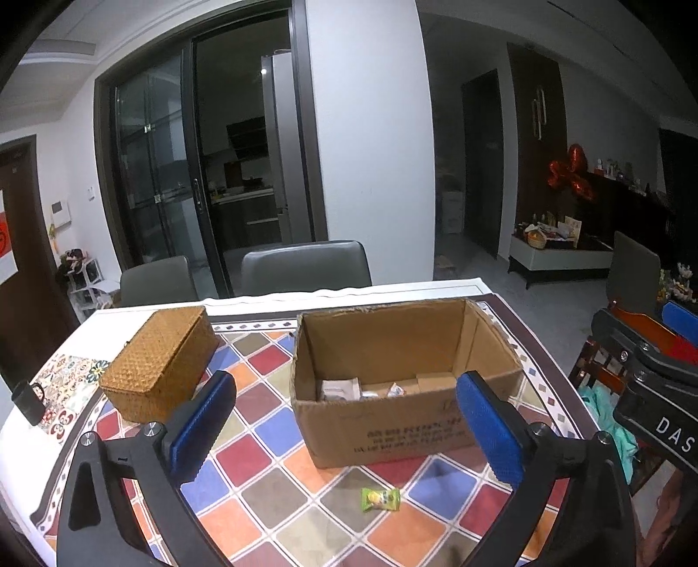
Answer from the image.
Estimate how far from the lens the cardboard box at 393,430 is. (Unit: centimeters) 24.7
For pixel 359,411 and the tablecloth at 279,493, whose distance to the camera is larger? tablecloth at 279,493
Which object has the greater depth, the green candy at 381,498 or pixel 242,189? pixel 242,189
Pixel 350,229 is how far from the camera, in centimeters? 140.0
From where the camera sits, does pixel 141,379 lie nearer than pixel 227,490? Yes or no? no
Is it pixel 365,377 or pixel 245,157 that's closer to the camera? pixel 365,377
What's the straight distance from the tablecloth at 279,493 over to the green candy at 381,498, in centimeters? 12.5
